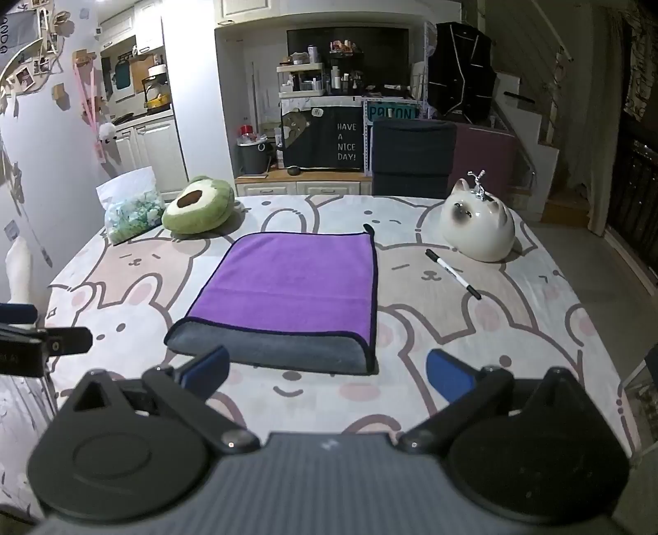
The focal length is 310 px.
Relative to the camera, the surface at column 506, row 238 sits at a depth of 0.50 m.
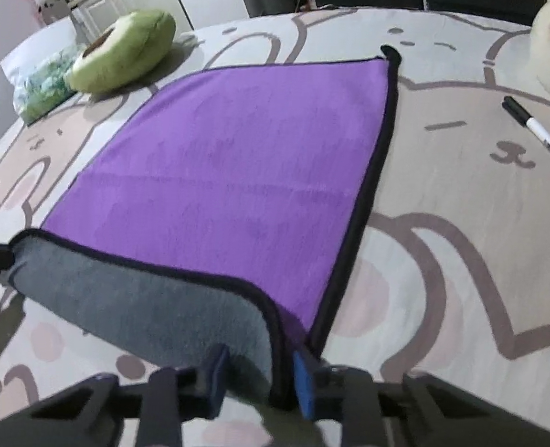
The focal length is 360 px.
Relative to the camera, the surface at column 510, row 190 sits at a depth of 0.19 m.
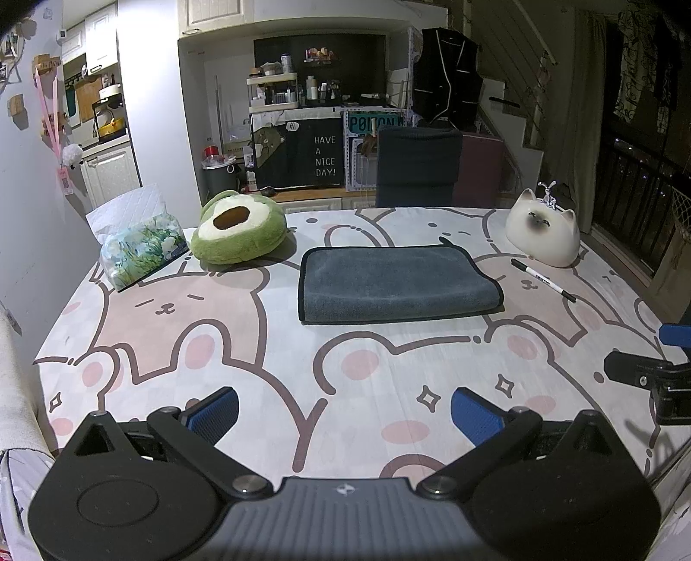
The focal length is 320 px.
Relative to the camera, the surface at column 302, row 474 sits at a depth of 0.28 m.
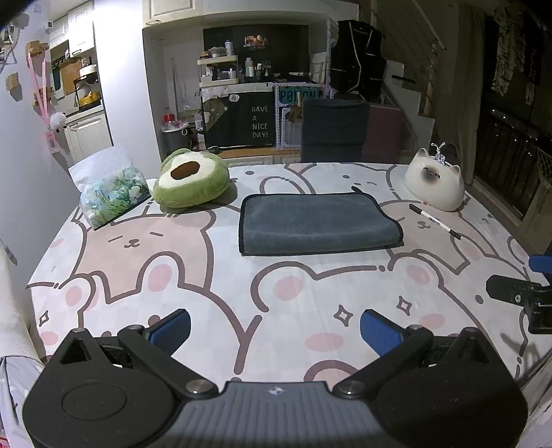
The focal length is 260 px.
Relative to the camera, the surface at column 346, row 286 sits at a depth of 0.38 m.
